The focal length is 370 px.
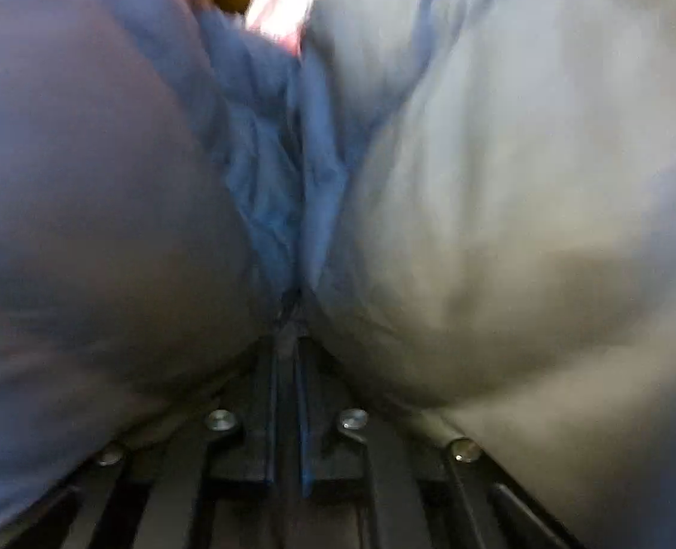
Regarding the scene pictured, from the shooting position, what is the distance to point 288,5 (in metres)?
0.30

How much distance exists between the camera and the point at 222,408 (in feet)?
0.25

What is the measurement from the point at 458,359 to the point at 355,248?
0.135 feet

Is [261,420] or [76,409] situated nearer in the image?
[76,409]

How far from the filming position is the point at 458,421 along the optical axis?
7.9cm

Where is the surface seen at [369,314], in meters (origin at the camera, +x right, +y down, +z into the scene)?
(0.008, 0.010, 0.095)

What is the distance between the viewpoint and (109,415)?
2.35 inches

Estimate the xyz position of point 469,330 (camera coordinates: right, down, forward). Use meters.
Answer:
(0.029, 0.012, 0.076)

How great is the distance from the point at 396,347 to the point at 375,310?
0.036 feet

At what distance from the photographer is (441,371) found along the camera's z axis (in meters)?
0.08

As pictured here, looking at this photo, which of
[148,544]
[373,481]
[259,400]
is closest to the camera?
[148,544]

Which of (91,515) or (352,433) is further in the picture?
(352,433)

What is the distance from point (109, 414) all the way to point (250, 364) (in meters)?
0.04

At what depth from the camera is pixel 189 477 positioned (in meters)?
0.05

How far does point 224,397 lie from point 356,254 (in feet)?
0.17

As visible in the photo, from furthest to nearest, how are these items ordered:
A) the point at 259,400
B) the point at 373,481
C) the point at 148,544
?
the point at 259,400 > the point at 373,481 > the point at 148,544

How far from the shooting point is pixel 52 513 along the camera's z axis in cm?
3.8

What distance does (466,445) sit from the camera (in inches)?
2.73

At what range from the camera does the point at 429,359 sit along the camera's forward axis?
83mm

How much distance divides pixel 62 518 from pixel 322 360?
0.241ft

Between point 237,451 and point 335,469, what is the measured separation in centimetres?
2.0

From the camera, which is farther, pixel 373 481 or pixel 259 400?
pixel 259 400

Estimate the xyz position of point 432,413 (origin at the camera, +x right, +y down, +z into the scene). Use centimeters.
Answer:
(2.4, 3.4, 8.4)
